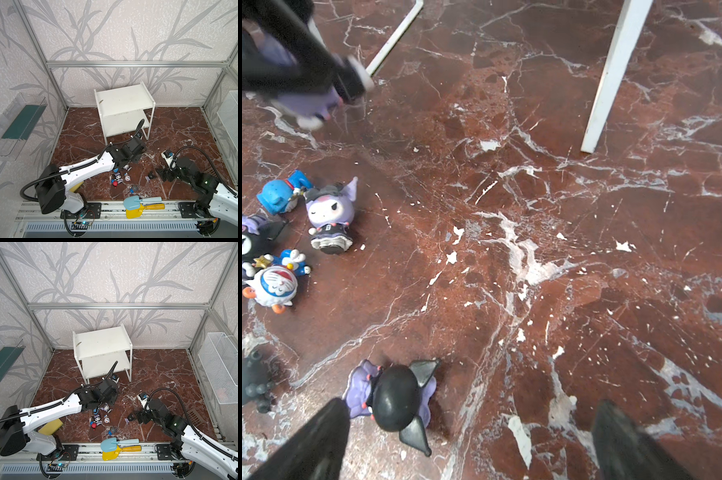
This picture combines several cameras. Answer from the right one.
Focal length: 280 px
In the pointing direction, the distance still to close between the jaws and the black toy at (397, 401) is 55 mm.
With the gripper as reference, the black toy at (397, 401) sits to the left.
